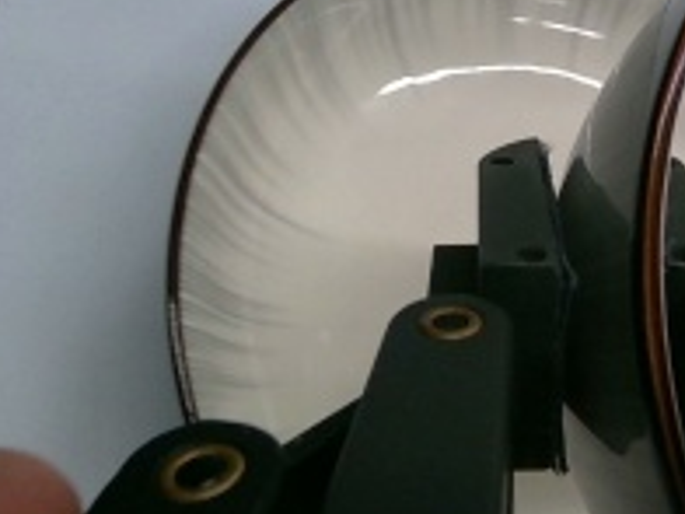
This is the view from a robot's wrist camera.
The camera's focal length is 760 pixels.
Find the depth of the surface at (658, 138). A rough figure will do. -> 8 cm from the camera.
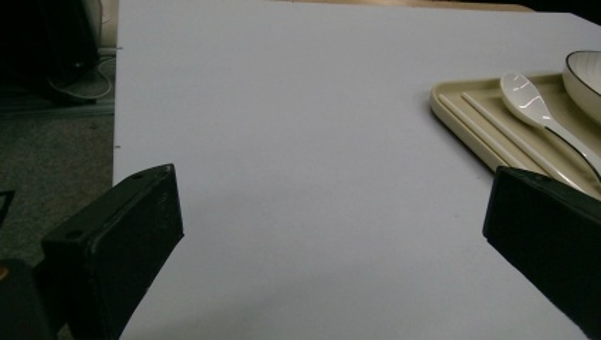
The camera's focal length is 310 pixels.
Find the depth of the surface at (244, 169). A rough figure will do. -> 19 cm from the camera.
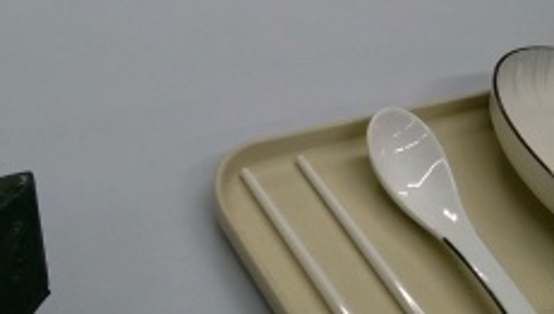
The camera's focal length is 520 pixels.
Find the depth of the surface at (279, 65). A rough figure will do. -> 30 cm from the camera.
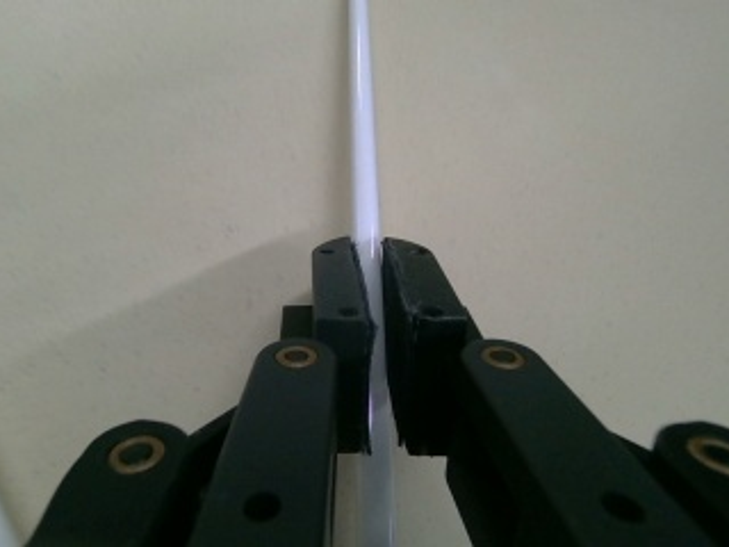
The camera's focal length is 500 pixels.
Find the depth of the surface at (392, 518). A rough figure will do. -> 9 cm from the camera.
